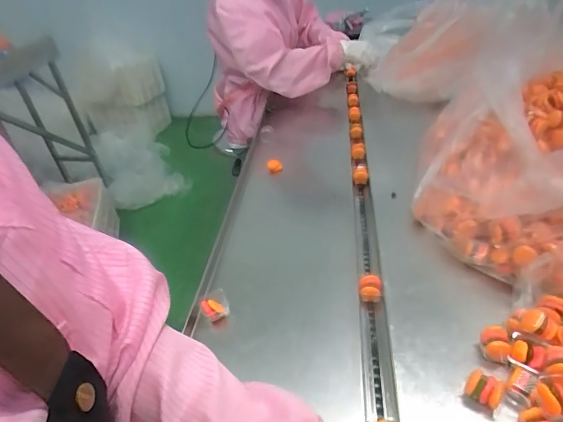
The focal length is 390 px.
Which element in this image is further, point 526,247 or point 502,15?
point 502,15

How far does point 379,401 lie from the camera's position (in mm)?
468

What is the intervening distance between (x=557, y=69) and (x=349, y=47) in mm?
446

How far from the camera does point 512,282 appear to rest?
0.51 meters

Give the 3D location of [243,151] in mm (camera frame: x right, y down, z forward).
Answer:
(-129, -199, 1308)

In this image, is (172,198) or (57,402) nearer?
(57,402)

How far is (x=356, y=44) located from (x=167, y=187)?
59.68 inches

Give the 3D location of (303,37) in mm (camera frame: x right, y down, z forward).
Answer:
(74, -575, 1286)

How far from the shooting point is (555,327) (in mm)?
428

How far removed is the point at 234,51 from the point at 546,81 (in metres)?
0.75

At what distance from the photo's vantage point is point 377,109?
3.396 feet

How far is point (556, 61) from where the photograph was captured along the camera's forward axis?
2.059 ft

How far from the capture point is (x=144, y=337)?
1.124 ft

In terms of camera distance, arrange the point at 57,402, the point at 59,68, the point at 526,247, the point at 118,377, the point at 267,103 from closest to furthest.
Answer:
the point at 57,402
the point at 118,377
the point at 526,247
the point at 267,103
the point at 59,68

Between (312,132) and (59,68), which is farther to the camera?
(59,68)

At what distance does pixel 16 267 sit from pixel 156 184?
2.05 metres

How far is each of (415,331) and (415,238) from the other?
209mm

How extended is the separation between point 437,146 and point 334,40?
503 millimetres

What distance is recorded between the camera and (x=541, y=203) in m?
0.47

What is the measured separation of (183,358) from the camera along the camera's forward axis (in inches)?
13.52

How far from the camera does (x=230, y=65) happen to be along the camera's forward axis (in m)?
1.20

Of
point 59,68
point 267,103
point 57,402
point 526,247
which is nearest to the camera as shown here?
point 57,402

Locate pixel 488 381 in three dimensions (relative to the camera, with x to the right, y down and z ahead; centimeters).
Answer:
(21.3, 17.5, 39.9)
